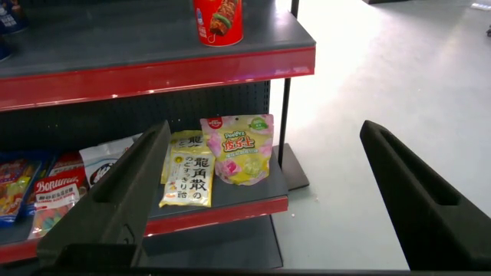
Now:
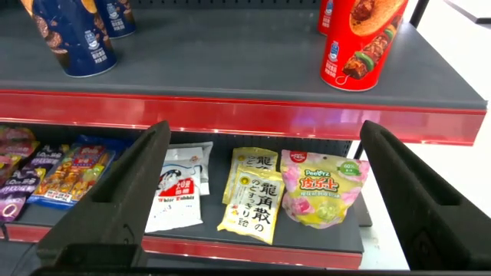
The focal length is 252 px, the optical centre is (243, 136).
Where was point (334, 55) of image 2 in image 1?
[200, 19]
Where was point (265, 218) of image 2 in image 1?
[202, 186]
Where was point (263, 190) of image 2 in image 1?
[197, 164]
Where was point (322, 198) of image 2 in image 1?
[245, 156]
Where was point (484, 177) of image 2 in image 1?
[388, 126]
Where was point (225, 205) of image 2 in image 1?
[163, 184]
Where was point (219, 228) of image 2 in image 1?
[160, 205]
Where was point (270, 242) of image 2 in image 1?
[209, 205]
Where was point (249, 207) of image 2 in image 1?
[186, 180]
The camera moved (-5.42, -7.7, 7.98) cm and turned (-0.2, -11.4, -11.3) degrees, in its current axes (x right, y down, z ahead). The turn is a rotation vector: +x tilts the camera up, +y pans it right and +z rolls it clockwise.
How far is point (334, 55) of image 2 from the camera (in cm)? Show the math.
In image 1: (200, 19)
Lens distortion: small
With the camera's turn undone = (200, 19) rotated by (0.2, 11.4, 11.3) degrees = (274, 17)
Disparity in x = 274 - 334 = -60 px
Pixels from centre = 274 - 243 = 31 px
Depth = (focal length * move right - pixels from centre * move ahead) / disparity = (252 * (-5.42) - 31 * 7.98) / (-60) = (-1365.84 - 247.38) / (-60) = -1613.22 / (-60) = 26.9 cm
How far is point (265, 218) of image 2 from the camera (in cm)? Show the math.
In image 1: (202, 186)
Lens distortion: small
With the camera's turn undone = (202, 186) rotated by (0.2, 11.4, 11.3) degrees = (243, 180)
Disparity in y = 180 - 218 = -38 px
Pixels from centre = 180 - 136 = 44 px
Depth = (focal length * move down - pixels from centre * move ahead) / disparity = (252 * (-7.7) - 44 * 7.98) / (-38) = (-1940.4 - 351.12) / (-38) = -2291.52 / (-38) = 60.3 cm
